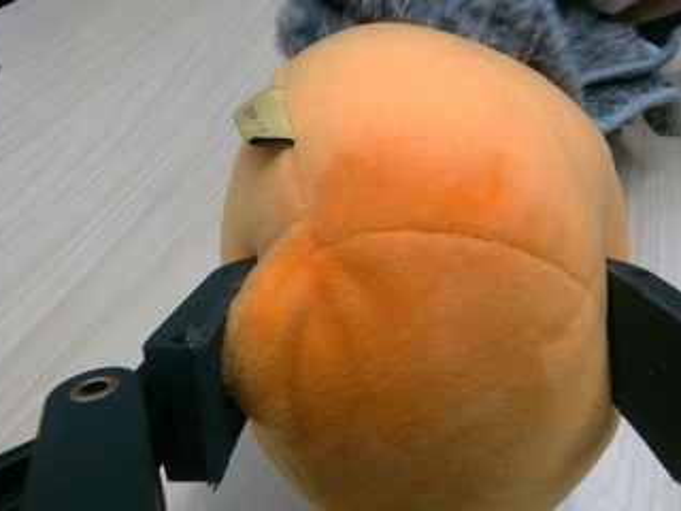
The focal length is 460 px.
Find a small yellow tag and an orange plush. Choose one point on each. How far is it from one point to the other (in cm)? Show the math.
Small yellow tag: pixel (260, 118), depth ≈ 7.9 cm
Orange plush: pixel (430, 222), depth ≈ 6.8 cm
Offset across the image ≈ 3.4 cm
Depth offset = 7.9 − 6.8 = 1.1 cm
Distance = √(offset across the image² + depth offset²) = √(3.4² + 1.1²) = 3.6 cm
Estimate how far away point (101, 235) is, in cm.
22.5
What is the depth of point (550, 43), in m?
0.149
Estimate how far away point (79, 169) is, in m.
0.260
